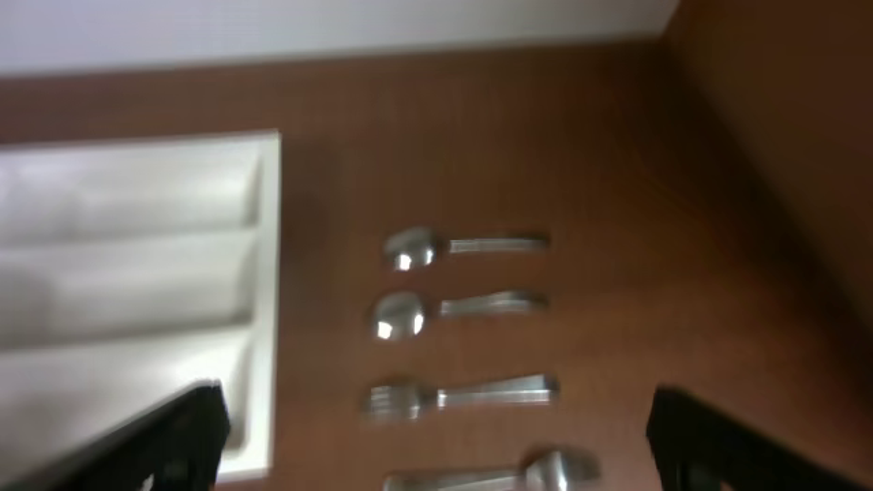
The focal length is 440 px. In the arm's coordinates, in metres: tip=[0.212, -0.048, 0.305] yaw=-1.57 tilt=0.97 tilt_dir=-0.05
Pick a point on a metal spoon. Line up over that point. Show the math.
Metal spoon: pixel (413, 246)
Where the gripper would land: (404, 481)
Gap right in the picture ≈ 0.000 m
Gap up in the picture ≈ 0.229 m
Picture right, in the arm's axes = (cos(yaw), sin(yaw)) = (cos(-1.57), sin(-1.57)) = (0.001, -1.000)
Picture up, in the arm's axes = (-sin(yaw), cos(yaw)) = (1.000, 0.001)
Move = gap right × picture right + gap up × picture up = 0.000 × (0.001, -1.000) + 0.229 × (1.000, 0.001) = (0.229, 0.000) m
Goal = tip + move = (0.212, -0.048) + (0.229, 0.000) = (0.441, -0.048) m
Length of the move = √(0.229² + 0.000²) = 0.229 m
Lined up before the move (within 0.02 m)? 0.229 ≥ 0.02, so no
